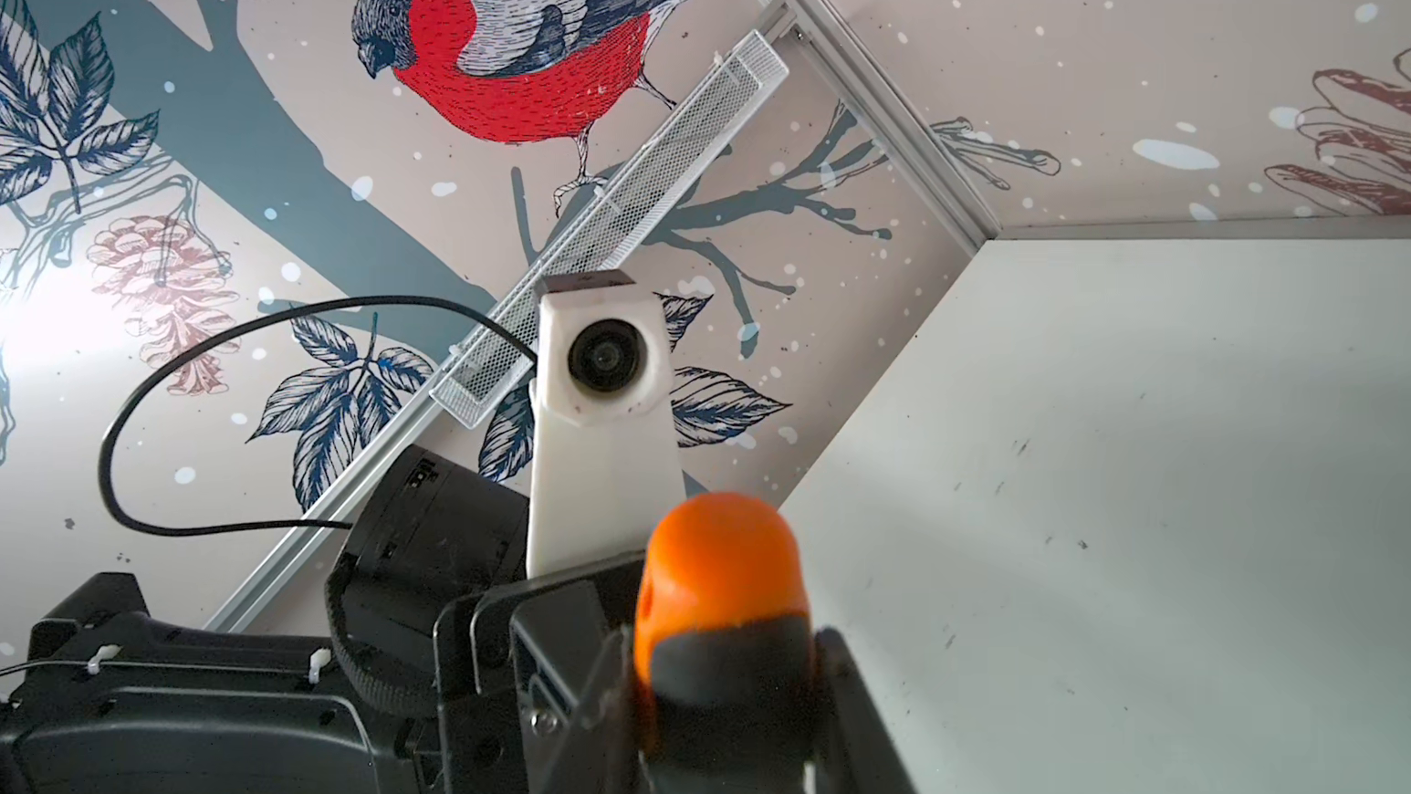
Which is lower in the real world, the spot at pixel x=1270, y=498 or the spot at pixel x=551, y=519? The spot at pixel x=1270, y=498 is lower.
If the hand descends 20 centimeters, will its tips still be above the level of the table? yes
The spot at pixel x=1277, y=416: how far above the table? Its height is 0.0 centimeters.
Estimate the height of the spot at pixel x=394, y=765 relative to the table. Its height is 28.6 centimeters.
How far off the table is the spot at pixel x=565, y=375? Its height is 34.5 centimeters.
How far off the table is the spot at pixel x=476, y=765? Its height is 29.9 centimeters.
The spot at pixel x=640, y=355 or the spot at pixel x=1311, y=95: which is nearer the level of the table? The spot at pixel x=1311, y=95 is lower.
